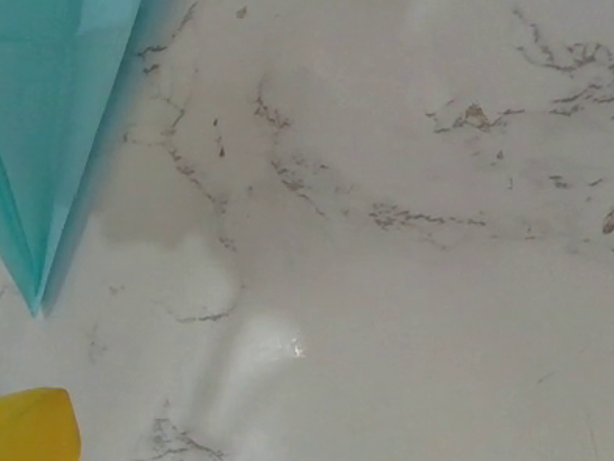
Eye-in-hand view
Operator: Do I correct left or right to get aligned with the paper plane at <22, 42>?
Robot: left
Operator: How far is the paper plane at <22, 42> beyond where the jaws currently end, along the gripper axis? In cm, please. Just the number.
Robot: 15.1
